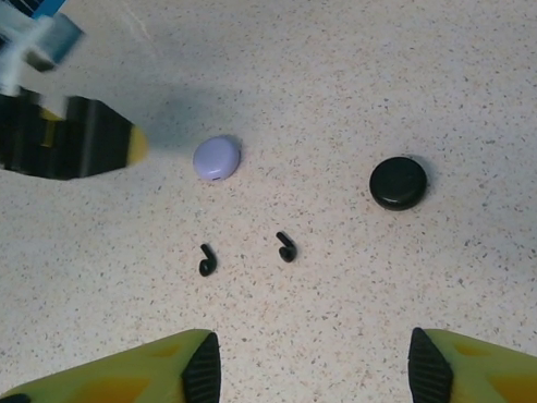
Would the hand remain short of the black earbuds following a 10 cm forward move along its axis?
Yes.

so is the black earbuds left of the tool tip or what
Yes.

